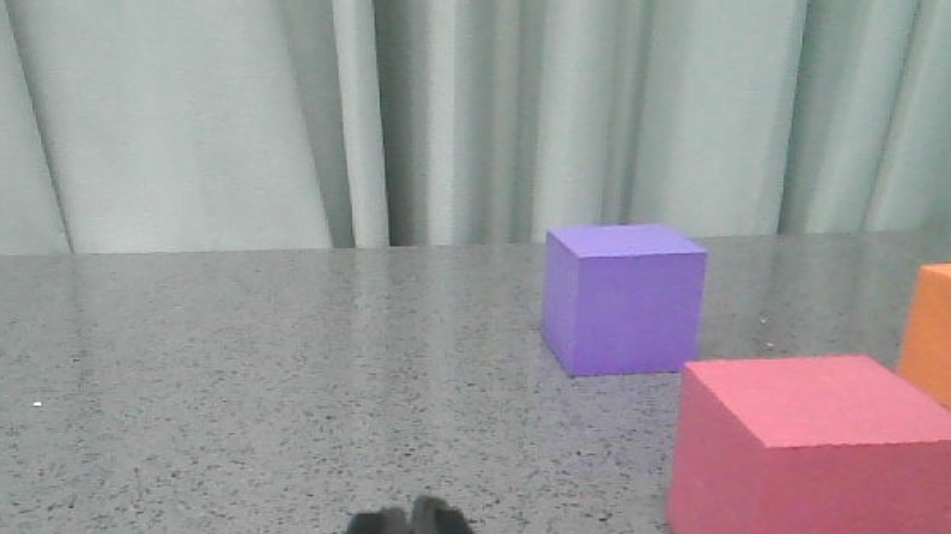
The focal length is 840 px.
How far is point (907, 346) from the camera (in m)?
0.368
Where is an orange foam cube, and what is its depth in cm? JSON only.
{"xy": [926, 341], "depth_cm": 35.7}
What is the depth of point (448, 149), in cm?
62.5
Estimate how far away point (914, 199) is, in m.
0.665
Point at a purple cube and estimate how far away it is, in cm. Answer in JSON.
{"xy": [621, 284], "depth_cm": 38.7}
